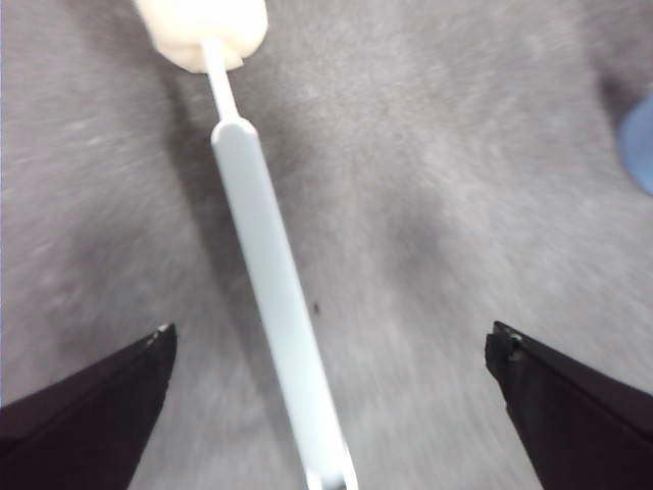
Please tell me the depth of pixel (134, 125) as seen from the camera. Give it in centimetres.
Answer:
22 centimetres
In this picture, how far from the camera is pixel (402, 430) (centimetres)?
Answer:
21 centimetres
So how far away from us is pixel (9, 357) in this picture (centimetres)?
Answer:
19 centimetres
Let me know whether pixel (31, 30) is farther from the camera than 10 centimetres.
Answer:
yes
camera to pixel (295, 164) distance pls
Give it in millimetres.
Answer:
229 millimetres
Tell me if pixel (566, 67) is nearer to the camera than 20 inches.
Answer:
yes
